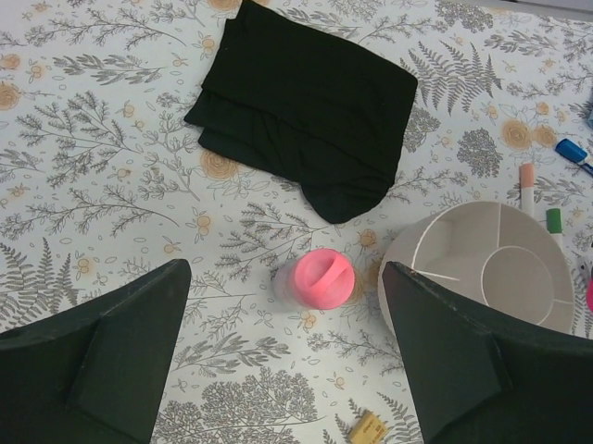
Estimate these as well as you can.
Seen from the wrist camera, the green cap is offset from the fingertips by 30.7 cm right.
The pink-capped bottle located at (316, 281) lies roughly 9.3 cm from the fingertips.
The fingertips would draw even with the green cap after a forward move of 19.7 cm.
